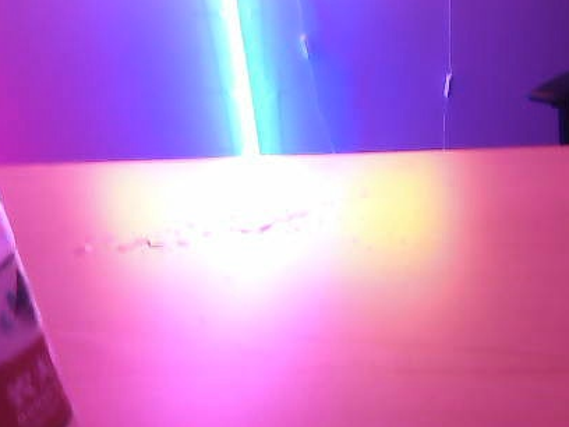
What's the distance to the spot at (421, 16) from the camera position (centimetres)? Approximately 168.0 centimetres.
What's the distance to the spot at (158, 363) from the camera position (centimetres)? Approximately 41.2 centimetres.
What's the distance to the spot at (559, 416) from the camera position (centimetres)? Approximately 32.1 centimetres.
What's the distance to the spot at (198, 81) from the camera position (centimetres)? Approximately 186.6 centimetres.
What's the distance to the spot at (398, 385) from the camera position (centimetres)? Approximately 36.1 centimetres.
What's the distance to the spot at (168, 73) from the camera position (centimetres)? Approximately 187.6 centimetres.
